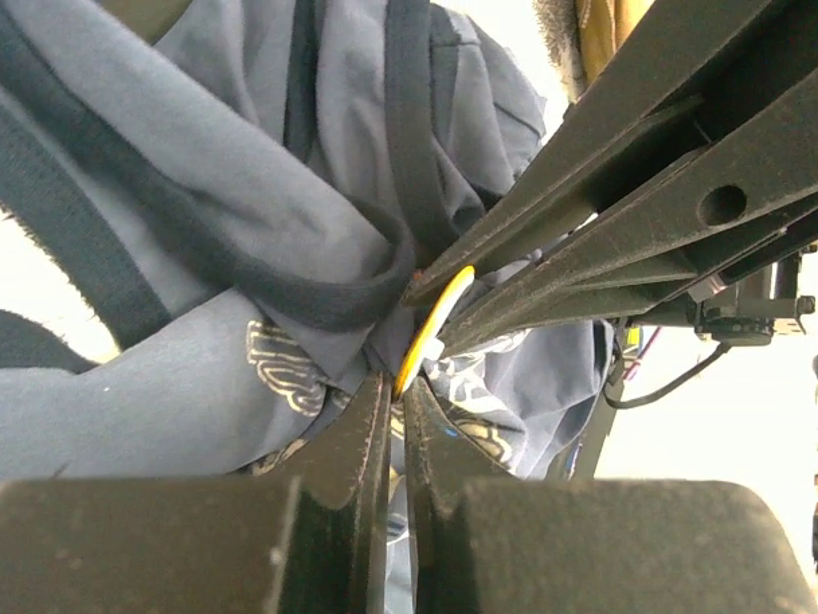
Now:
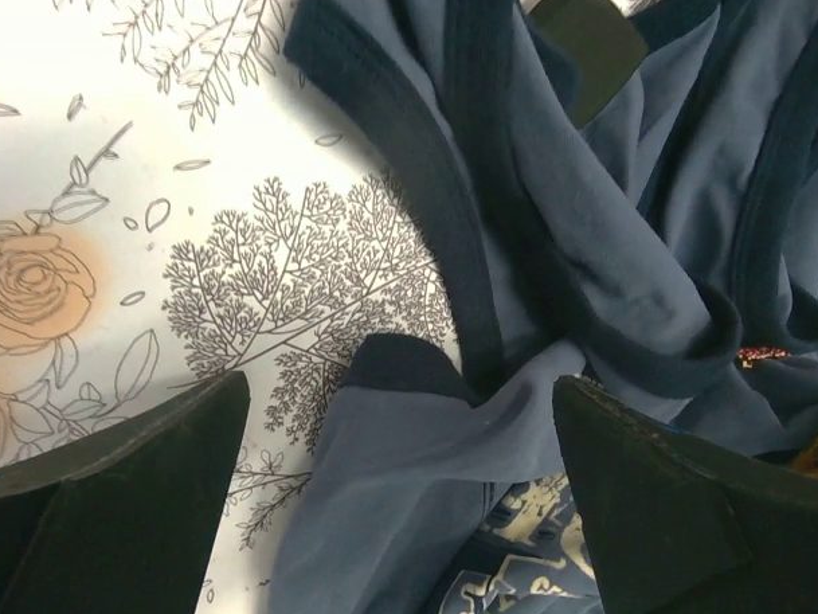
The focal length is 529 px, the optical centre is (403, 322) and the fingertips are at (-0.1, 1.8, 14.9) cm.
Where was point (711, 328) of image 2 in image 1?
[384, 248]
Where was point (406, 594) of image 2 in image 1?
out of view
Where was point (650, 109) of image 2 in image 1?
[255, 19]
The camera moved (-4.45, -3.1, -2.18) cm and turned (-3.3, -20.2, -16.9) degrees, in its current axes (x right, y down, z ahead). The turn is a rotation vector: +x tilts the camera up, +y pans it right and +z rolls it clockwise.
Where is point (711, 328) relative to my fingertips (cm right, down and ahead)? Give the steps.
Same point in image 1: (384, 248)
Lens distortion: small
With the camera's turn undone = (384, 248) rotated by (3.3, 20.2, 16.9) degrees = (604, 238)
Shift in x = 604 - 711 = -107 px
Pixels from centre = 604 - 403 = 201 px
Depth = (focal length * move right - pixels from centre * move ahead) / shift = (529 * (-4.45) - 201 * (-2.18)) / (-107) = (-2354.05 - (-438.18)) / (-107) = -1915.87 / (-107) = 17.9 cm
Right of the camera ~ 10.6 cm
Down from the camera ~ 0.2 cm
Offset = (right, down, depth) - fingertips = (10.6, 0.2, 17.9) - (-0.1, 1.8, 14.9) = (10.7, -1.6, 3.0) cm
Would the fingertips close on that exact spot? no
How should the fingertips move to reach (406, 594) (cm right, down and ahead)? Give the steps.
Same point in image 1: out of view, so can't triangulate
Depth ~ 18.8 cm
Right of the camera = (x - centre x) * depth / focal length = (406 - 403) * 18.8 / 529 = 0.1 cm
Down from the camera = (y - centre y) * depth / focal length = (594 - 322) * 18.8 / 529 = 9.7 cm
Offset = (right, down, depth) - fingertips = (0.1, 9.7, 18.8) - (-0.1, 1.8, 14.9) = (0.2, 7.9, 3.9) cm
Would the fingertips close on that exact spot? no
